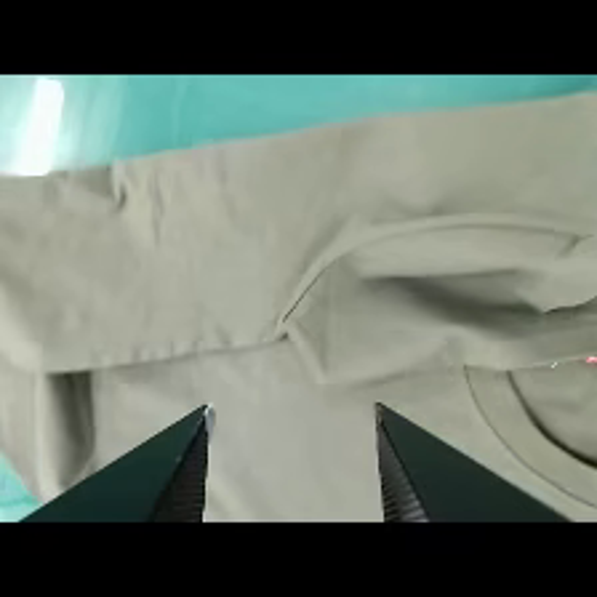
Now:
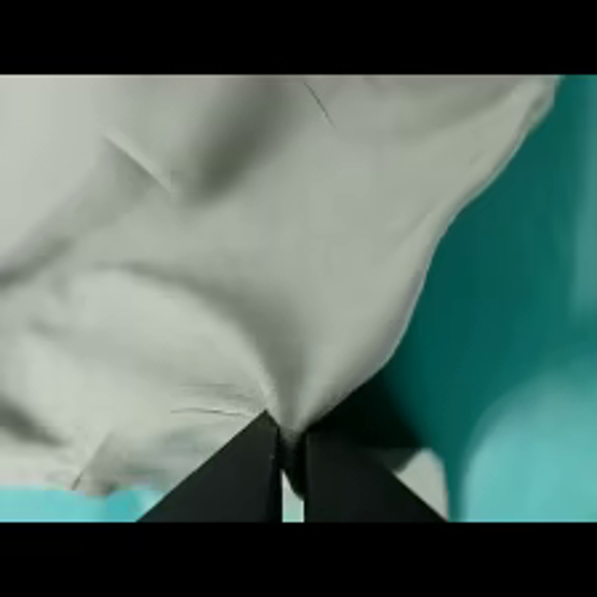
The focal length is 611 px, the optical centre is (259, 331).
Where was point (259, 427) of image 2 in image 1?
on the gripper
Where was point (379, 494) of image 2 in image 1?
on the gripper
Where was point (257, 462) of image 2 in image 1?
on the gripper
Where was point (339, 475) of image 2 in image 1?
on the gripper
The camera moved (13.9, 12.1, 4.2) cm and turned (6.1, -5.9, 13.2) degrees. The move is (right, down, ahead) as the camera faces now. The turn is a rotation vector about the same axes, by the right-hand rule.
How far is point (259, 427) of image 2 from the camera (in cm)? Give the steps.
Match in image 1: it moves with the camera, so can't triangulate
Depth by eye ≈ 15.0 cm
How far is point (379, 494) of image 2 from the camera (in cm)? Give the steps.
Match in image 1: it moves with the camera, so can't triangulate
Depth by eye ≈ 11.4 cm
